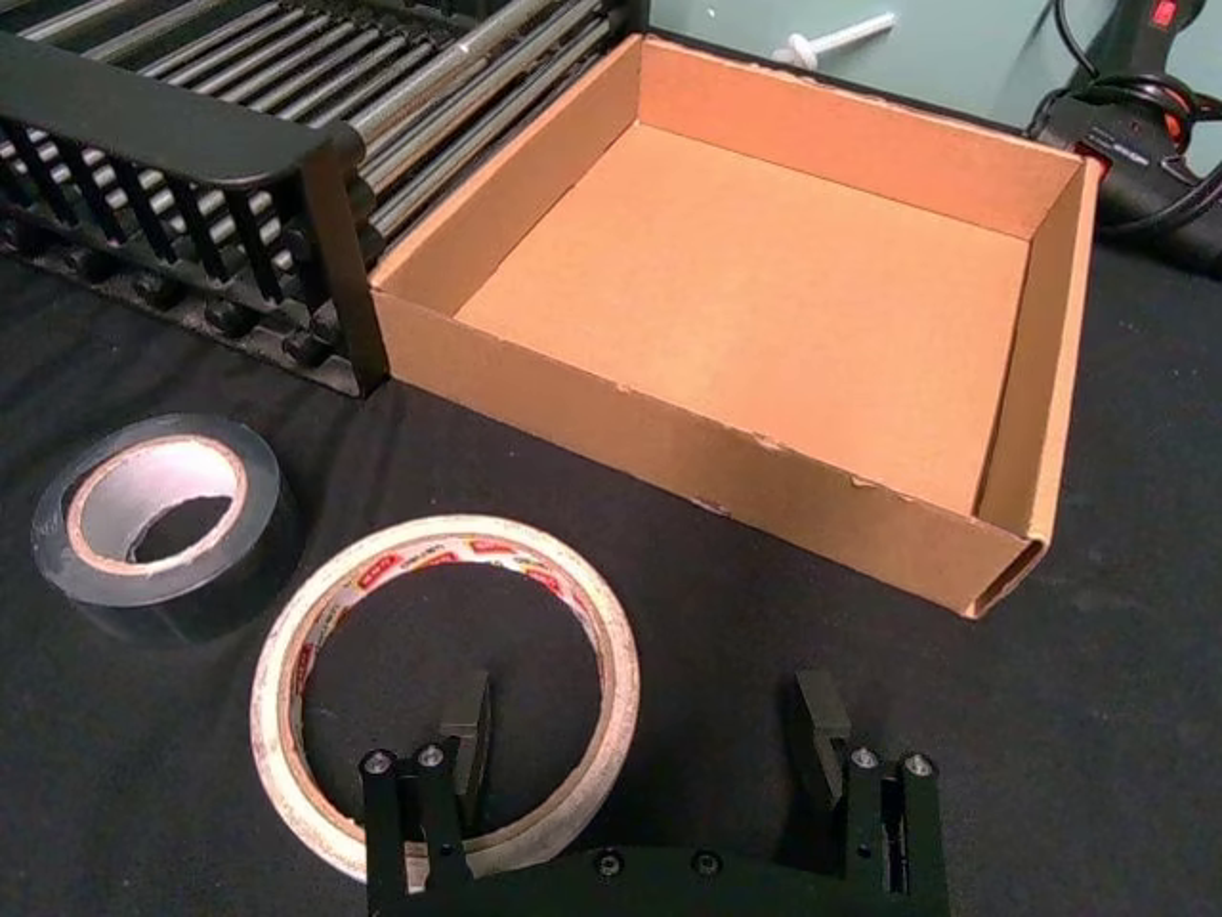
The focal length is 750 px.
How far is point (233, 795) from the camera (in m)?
0.171
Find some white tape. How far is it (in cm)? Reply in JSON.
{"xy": [367, 564], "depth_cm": 20.1}
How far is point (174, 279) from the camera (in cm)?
25.4
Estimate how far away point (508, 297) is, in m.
0.280
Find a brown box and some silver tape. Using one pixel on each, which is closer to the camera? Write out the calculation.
Brown box: pixel (787, 297), depth: about 28.7 cm
Silver tape: pixel (163, 463), depth: about 20.2 cm
Depths: 20.2 < 28.7
Closer: silver tape
